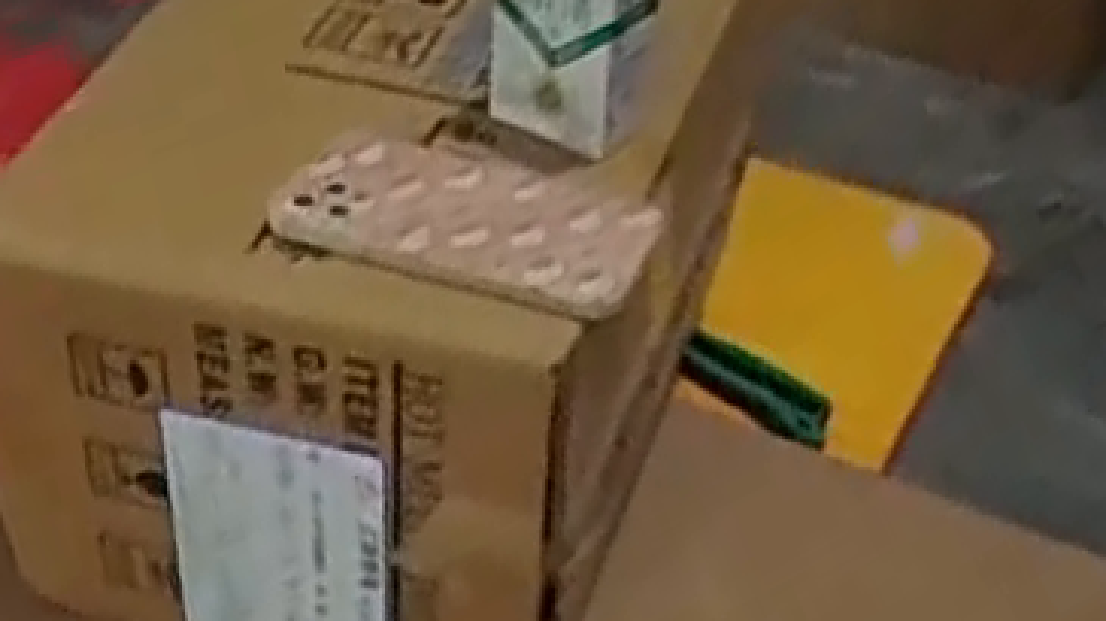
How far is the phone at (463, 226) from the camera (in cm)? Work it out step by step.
Opposite edges: (293, 172), (645, 264)
Physical size parallel to the image plane ≈ 15.8 cm
Apparent size = sqrt((645 - 293)^2 + (264 - 172)^2) = 364 px
Focal length ≈ 1830 px
Depth = focal length * physical size / apparent size = 1830 * 15.8 / 364 = 79.4 cm
